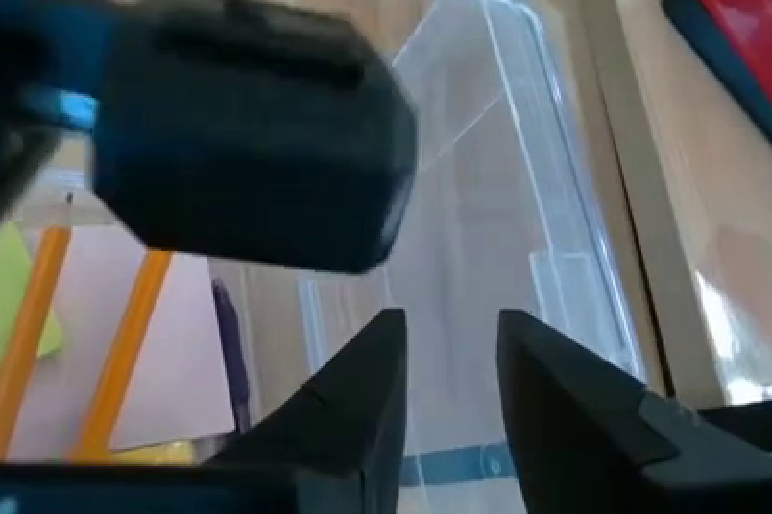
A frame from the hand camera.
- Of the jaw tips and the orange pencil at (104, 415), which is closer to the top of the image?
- the jaw tips
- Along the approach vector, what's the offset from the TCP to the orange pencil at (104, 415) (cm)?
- about 7.2 centimetres
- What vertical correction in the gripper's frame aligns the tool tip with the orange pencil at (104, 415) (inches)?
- 2.6 inches down
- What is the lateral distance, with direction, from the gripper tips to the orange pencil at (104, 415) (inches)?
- 4.0 inches to the left
